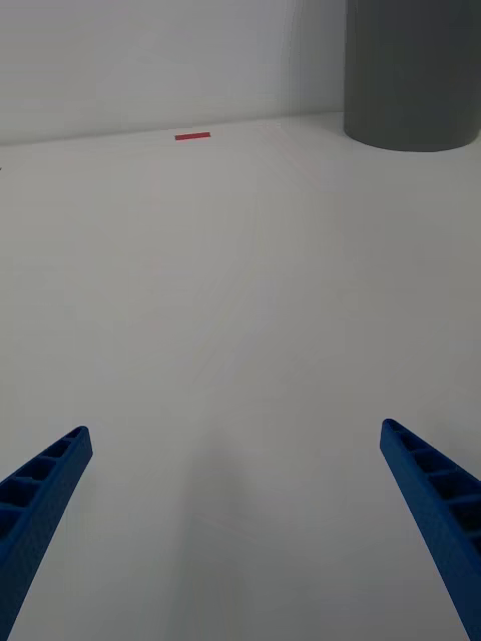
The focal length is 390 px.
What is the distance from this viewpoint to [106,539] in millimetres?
158

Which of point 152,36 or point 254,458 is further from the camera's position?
point 152,36

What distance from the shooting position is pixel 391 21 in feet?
1.21

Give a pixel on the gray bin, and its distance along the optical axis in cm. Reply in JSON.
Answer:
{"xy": [411, 79], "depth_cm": 39.1}

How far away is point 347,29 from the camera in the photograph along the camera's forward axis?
435 millimetres

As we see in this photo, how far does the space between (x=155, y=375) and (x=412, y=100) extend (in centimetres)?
38.9

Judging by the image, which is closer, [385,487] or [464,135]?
[385,487]

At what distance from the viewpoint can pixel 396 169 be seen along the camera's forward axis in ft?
1.34

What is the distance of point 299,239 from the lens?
0.32 meters

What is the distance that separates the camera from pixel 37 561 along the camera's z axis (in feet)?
0.30

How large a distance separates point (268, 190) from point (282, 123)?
214 millimetres

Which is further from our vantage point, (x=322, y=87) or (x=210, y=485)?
(x=322, y=87)

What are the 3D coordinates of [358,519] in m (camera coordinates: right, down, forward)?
(0.048, 0.080, 0.158)

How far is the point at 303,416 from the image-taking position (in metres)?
0.20

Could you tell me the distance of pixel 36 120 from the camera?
0.52 meters

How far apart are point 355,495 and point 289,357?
83 millimetres

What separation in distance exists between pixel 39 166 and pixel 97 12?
194mm

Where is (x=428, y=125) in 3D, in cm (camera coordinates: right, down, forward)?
(20.1, -20.9, 41.5)
